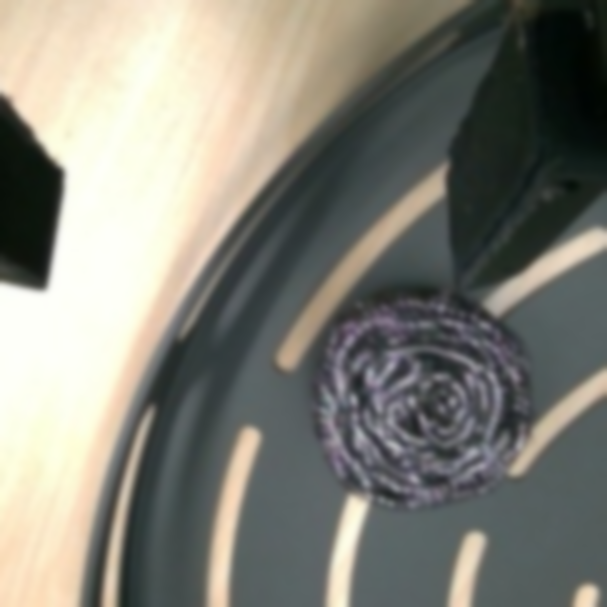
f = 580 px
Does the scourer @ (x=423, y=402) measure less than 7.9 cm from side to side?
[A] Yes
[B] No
A
